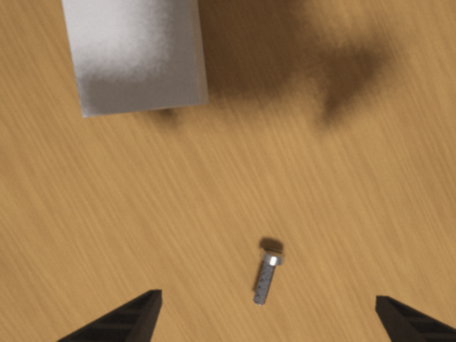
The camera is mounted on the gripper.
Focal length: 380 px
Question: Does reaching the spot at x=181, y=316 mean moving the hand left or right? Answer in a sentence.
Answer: From the hand's current position, the spot at x=181, y=316 is to the left.

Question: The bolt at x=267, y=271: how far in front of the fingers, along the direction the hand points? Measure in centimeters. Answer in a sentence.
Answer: The gripper's remaining advance to be level with the bolt at x=267, y=271 is 9.6 centimeters.

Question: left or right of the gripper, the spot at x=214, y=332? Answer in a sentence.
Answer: The lateral correction needed for the spot at x=214, y=332 is to the left.

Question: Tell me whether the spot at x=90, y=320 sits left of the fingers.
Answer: Yes.

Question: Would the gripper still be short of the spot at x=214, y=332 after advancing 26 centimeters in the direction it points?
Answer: No.

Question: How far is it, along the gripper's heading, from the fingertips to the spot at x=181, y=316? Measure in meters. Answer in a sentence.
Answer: The along-axis distance from the fingertips to the spot at x=181, y=316 works out to 0.108 meters.

